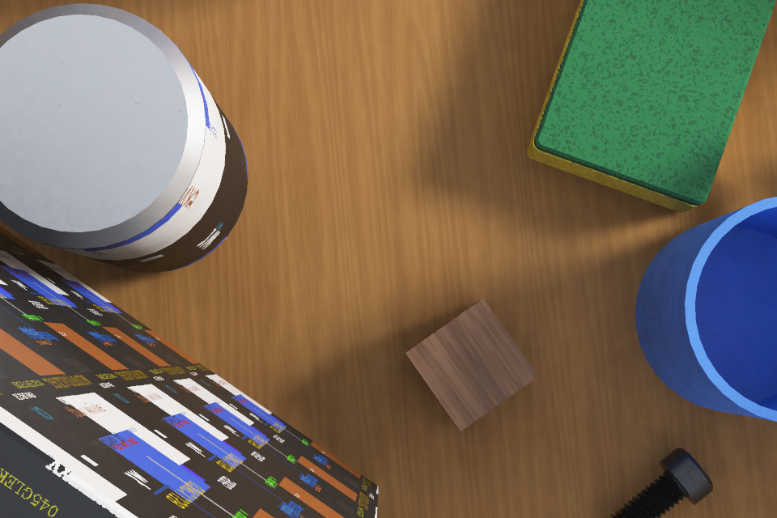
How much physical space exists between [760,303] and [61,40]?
255 mm

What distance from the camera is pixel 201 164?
369 millimetres

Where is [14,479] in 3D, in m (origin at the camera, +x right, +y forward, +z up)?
(-0.054, 0.200, -0.032)

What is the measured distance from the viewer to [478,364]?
17.66 inches

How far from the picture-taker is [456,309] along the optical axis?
1.578 feet

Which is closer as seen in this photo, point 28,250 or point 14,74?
point 14,74

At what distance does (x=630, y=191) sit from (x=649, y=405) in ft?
0.246

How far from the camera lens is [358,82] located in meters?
0.486

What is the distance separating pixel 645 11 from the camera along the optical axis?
18.02 inches

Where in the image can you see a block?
(471, 364)

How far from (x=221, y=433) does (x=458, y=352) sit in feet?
0.407

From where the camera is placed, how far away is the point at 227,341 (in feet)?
1.575

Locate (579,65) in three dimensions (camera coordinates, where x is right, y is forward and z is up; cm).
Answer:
(6.3, 45.7, 6.4)

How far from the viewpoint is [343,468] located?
0.457 meters

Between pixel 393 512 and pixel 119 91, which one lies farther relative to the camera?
pixel 393 512

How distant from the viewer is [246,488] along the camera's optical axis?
28.8 centimetres

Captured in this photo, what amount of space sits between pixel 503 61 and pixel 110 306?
0.530 ft

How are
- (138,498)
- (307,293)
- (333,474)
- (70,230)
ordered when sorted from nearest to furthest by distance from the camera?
(138,498) → (70,230) → (333,474) → (307,293)
